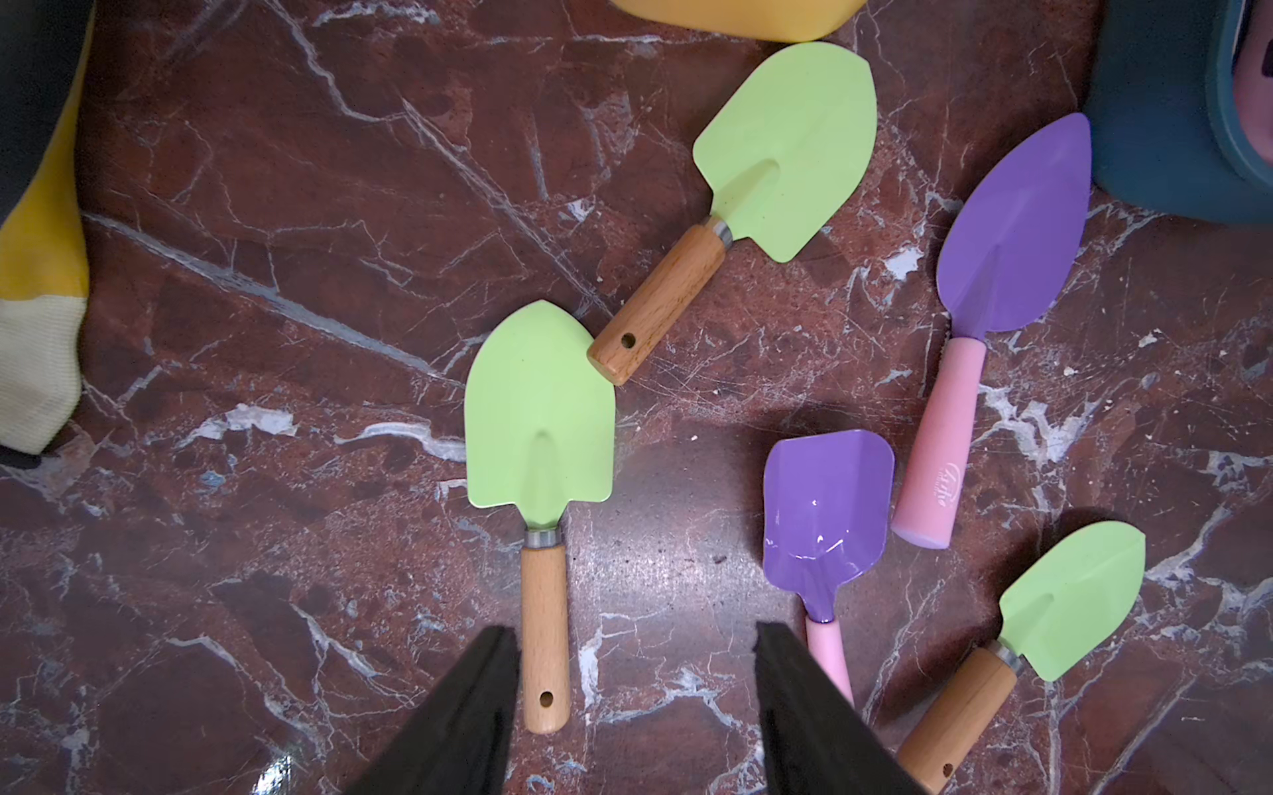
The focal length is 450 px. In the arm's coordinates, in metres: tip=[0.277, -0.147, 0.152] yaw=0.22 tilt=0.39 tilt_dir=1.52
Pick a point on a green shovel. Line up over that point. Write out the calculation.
Green shovel: at (540, 427)
Where the gripper would land: (605, 472)
Gap right in the image: about -0.032 m
Gap up in the image: about 0.022 m
Image right, in the arm's axes = (cos(yaw), sin(yaw)) = (cos(0.22), sin(0.22)) = (0.976, 0.218)
Image up, in the arm's axes = (-sin(yaw), cos(yaw)) = (-0.218, 0.976)
Move = gap right * image right + gap up * image up = -0.032 * (0.976, 0.218) + 0.022 * (-0.218, 0.976) = (-0.036, 0.014) m
New position = tip + move = (0.277, -0.147) + (-0.036, 0.014) = (0.241, -0.133) m
Distance to move = sqrt((-0.036)^2 + 0.014^2) = 0.039 m
Lined up to begin with (within 0.02 m)? 0.039 >= 0.02, so no
